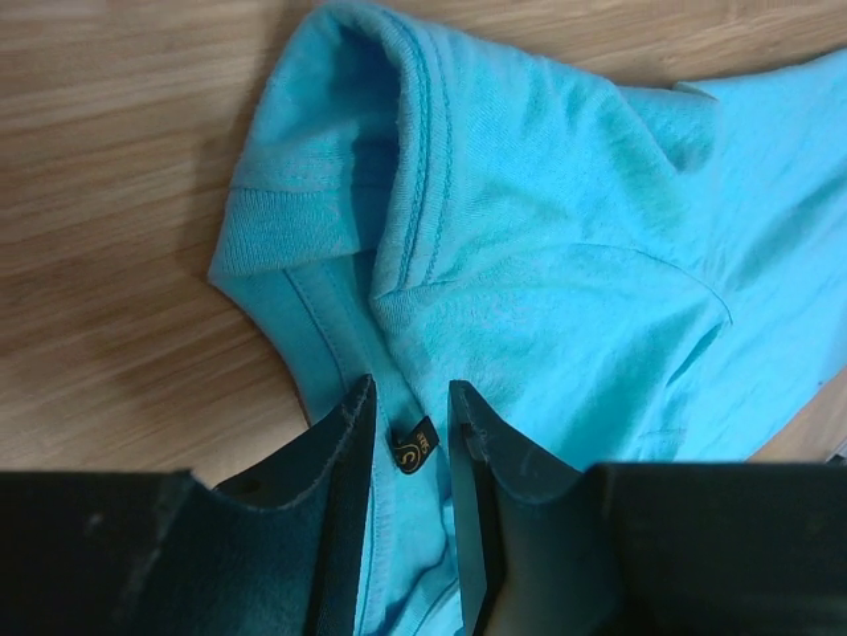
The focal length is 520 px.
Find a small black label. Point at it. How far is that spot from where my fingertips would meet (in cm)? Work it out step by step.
Where the fingertips would meet: at (413, 384), depth ≈ 14.9 cm
Small black label: at (410, 451), depth ≈ 16.5 cm
Ahead = object depth - fingertip depth = 16.5 - 14.9 = 1.6 cm
Right of the fingertips ≈ -0.1 cm
Down from the fingertips ≈ 2.3 cm
Straight-line distance = sqrt(ahead^2 + right^2 + down^2) = sqrt(1.6^2 + (-0.1)^2 + 2.3^2) = 2.8 cm
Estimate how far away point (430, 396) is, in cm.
16.3
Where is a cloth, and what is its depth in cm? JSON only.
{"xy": [457, 206], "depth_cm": 13.6}
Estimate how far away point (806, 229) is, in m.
0.287
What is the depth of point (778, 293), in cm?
30.6
